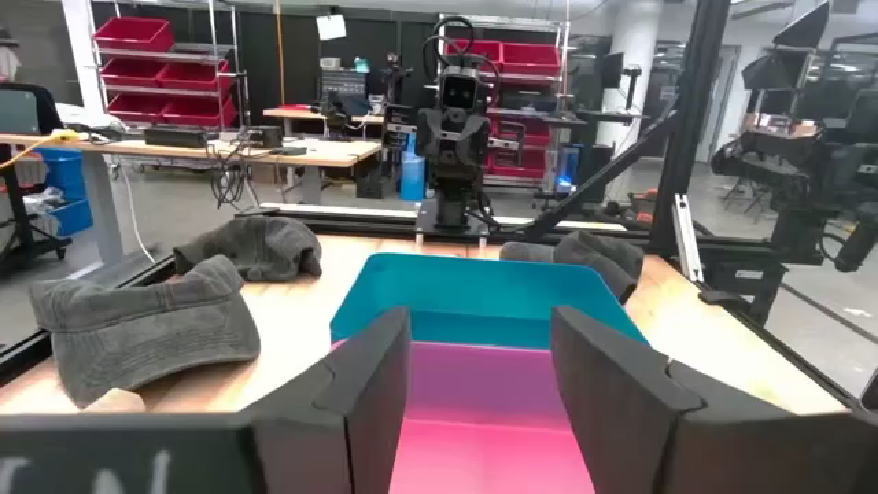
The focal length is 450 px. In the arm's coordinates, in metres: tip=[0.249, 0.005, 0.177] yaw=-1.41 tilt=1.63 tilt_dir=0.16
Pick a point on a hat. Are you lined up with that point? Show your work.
Hat: pixel (135, 334)
Where the gripper would land if it went straight down: below the picture
Gap right in the picture ≈ -0.262 m
Gap up in the picture ≈ 0.237 m
Picture right, in the arm's axes = (cos(yaw), sin(yaw)) = (cos(-1.41), sin(-1.41)) = (0.160, -0.987)
Picture up, in the arm's axes = (-sin(yaw), cos(yaw)) = (0.987, 0.160)
Move = gap right × picture right + gap up × picture up = -0.262 × (0.160, -0.987) + 0.237 × (0.987, 0.160) = (0.192, 0.297) m
Goal = tip + move = (0.249, 0.005) + (0.192, 0.297) = (0.441, 0.302) m
Length of the move = √(0.192² + 0.297²) = 0.354 m
Lined up (within 0.02 m)? 0.354 ≥ 0.02, so no
